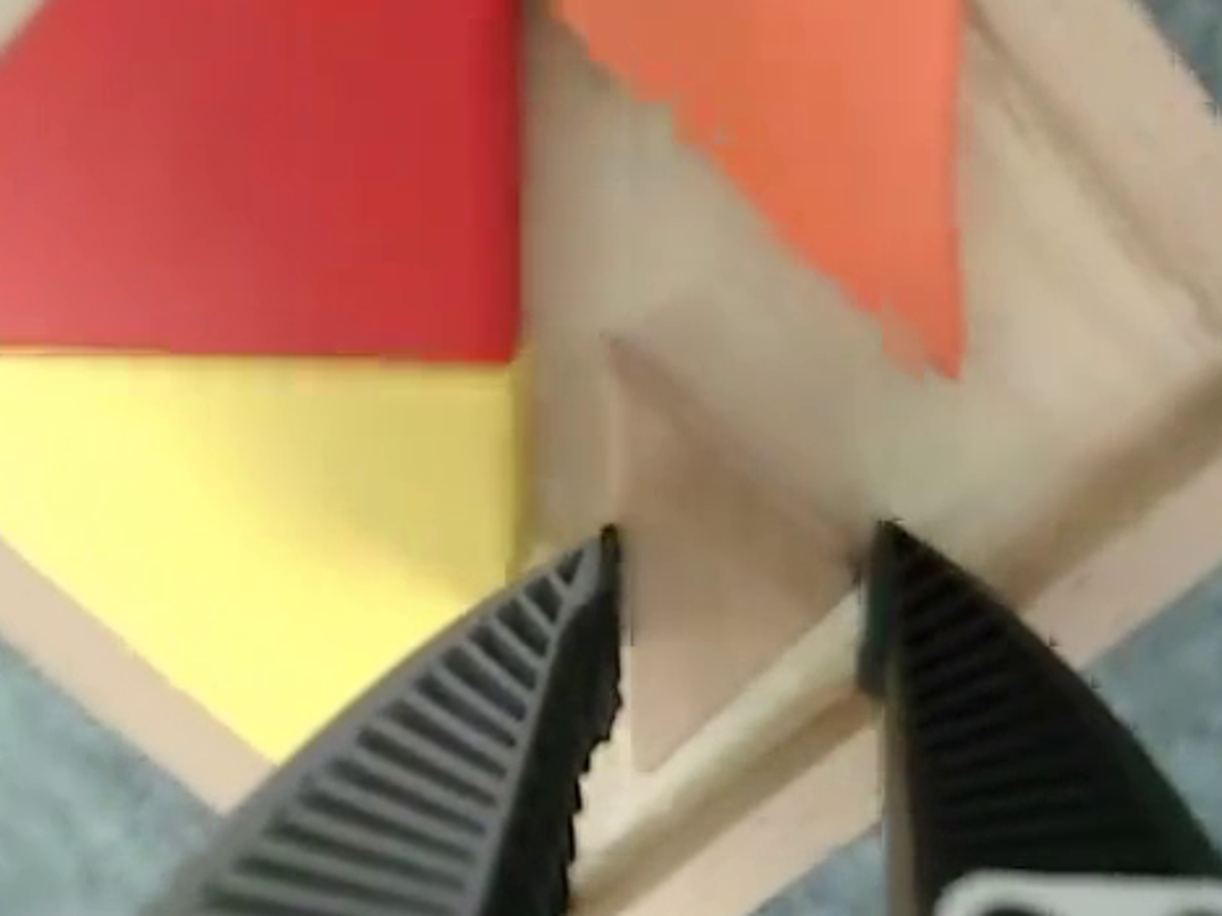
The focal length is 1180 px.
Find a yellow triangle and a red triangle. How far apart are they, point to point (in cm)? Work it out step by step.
Yellow triangle: at (234, 498), depth ≈ 12.0 cm
Red triangle: at (262, 82), depth ≈ 10.7 cm
Gap across the image ≈ 4.0 cm
Depth gap = 12.0 - 10.7 = 1.3 cm
Straight-line distance = √(gap across the image² + depth gap²) = √(4.0² + 1.3²) = 4.2 cm
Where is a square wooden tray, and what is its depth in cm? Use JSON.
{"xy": [1152, 278], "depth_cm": 11.5}
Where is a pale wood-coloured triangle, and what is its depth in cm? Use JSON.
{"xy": [707, 527], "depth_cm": 12.8}
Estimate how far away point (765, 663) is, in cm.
13.3
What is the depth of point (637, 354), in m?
0.122
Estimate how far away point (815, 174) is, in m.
0.113
